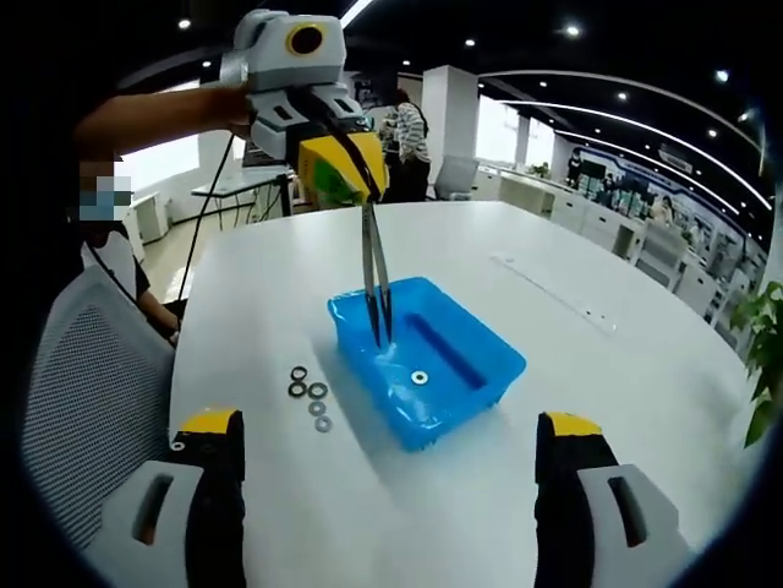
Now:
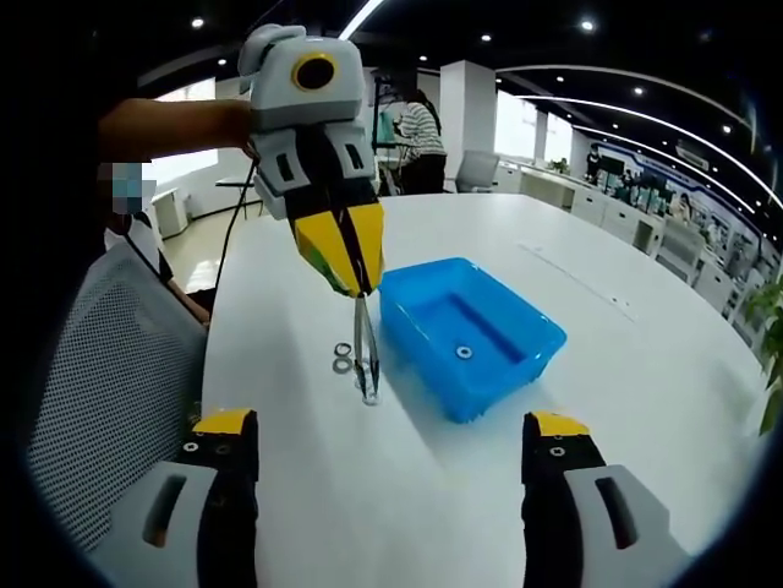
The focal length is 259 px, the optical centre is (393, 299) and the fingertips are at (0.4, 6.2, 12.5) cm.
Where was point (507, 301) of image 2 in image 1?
[466, 325]
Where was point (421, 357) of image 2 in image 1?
[373, 383]
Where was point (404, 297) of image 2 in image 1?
[360, 319]
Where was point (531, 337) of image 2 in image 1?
[491, 362]
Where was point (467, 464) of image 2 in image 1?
[418, 493]
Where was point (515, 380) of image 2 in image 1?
[471, 407]
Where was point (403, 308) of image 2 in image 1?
[358, 331]
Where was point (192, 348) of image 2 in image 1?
[160, 369]
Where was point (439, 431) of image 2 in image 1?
[390, 459]
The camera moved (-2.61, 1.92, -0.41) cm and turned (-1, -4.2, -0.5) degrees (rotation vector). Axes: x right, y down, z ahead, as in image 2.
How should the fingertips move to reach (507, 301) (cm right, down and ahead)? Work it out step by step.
In image 1: (466, 325)
Lens distortion: too large to triangulate
Depth by eye: about 25.3 cm
Right of the camera: about 11.9 cm
Down from the camera: about 0.3 cm
From the fingertips = (right, down, depth) - fingertips = (11.9, 0.3, 25.3) - (0.4, 6.2, 12.5) = (11.5, -5.9, 12.8) cm
Would closing now pinch that exact spot? no
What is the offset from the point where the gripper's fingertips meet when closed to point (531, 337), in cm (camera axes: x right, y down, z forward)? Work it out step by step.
In image 1: (491, 362)
Lens distortion: large, but it has little effect on this depth
Corrected for the turn = (491, 362) rotated by (1, 4.2, 0.5) degrees = (512, 360)
Disparity in y = 360 - 337 = 23 px
Pixels from centre = 360 - 299 = 61 px
Depth = (focal length * move down - pixels from centre * move ahead) / disparity = (259 * 1.92 - 61 * (-0.41)) / 23 = (497.28 - (-25.01)) / 23 = 522.29 / 23 = 22.7 cm
Right of the camera: about 13.6 cm
Down from the camera: about 3.8 cm
From the fingertips = (right, down, depth) - fingertips = (13.6, 3.8, 22.7) - (0.4, 6.2, 12.5) = (13.2, -2.4, 10.2) cm
Would closing now pinch that exact spot? no
